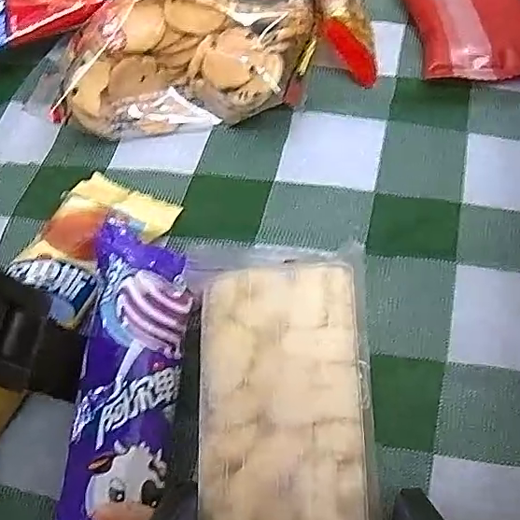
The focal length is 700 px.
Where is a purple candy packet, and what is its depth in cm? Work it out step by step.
Pixel: (138, 324)
Edge pixels: (80, 375), (177, 390)
Apparent size = √((177 - 80)² + (390 - 375)²) = 98 px
True size ≈ 2.5 cm
Distance = focal length × true size / apparent size = 700 × 2.5 / 98 = 17.9 cm
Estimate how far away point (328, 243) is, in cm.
21.3
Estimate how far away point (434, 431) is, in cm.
18.1
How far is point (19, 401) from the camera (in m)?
0.192
